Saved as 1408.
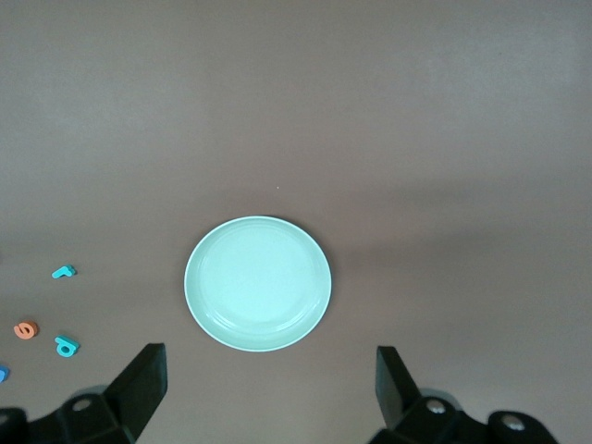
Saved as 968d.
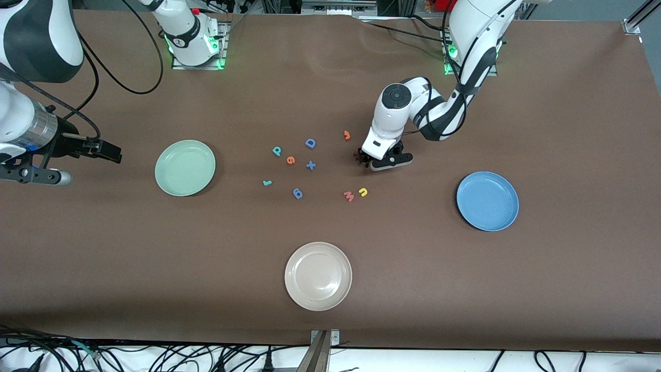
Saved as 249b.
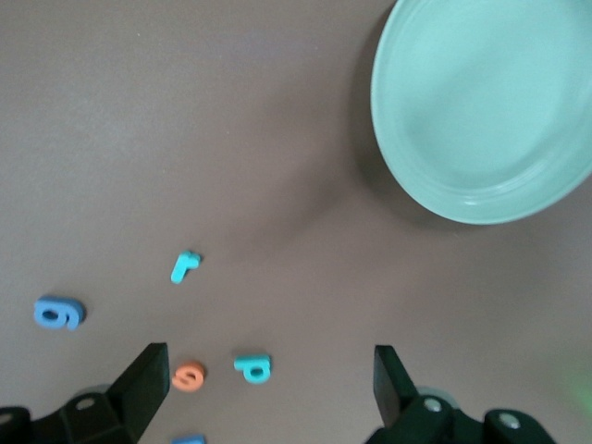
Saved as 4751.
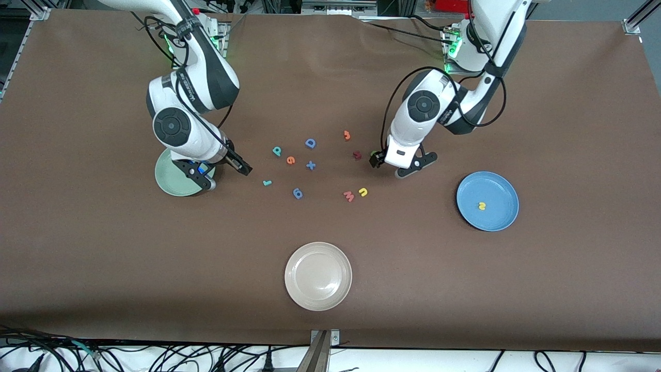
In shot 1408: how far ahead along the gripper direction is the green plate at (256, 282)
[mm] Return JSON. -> {"value_mm": 336}
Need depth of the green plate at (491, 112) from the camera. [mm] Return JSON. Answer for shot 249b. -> {"value_mm": 271}
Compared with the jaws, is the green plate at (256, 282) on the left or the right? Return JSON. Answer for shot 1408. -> {"value": "left"}
